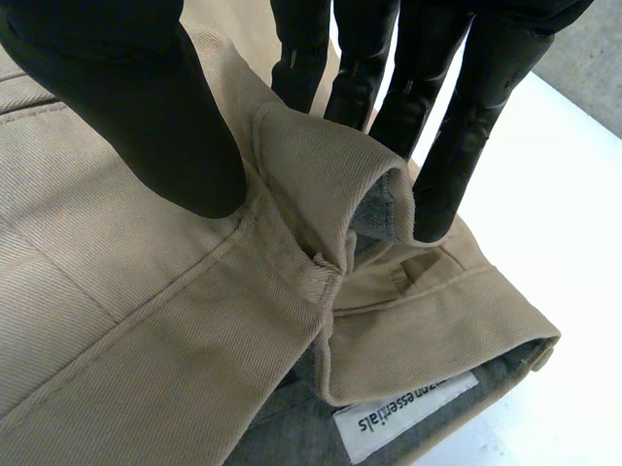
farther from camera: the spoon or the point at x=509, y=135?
This image doesn't seem to have a spoon in it.
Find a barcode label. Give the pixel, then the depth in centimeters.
This photo doesn't show any barcode label.
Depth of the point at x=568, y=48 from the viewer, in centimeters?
Looks like 54.1cm.
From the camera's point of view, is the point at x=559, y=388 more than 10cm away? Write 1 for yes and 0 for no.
1
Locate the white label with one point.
x=403, y=413
